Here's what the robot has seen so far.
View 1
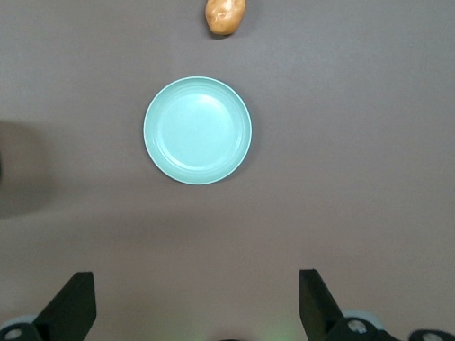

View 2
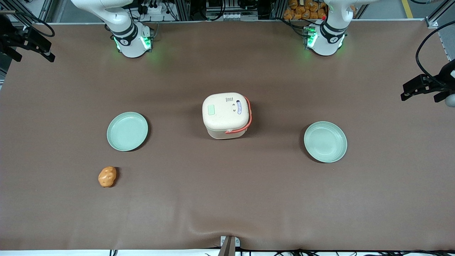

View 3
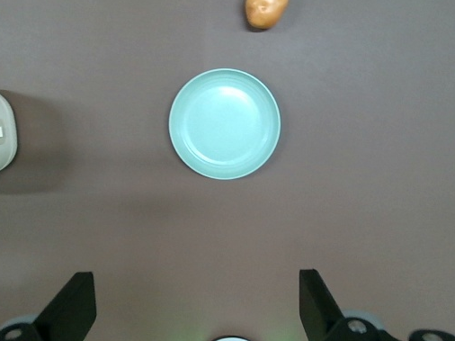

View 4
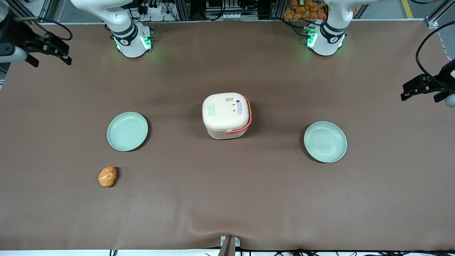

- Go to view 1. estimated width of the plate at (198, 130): 20.0 cm
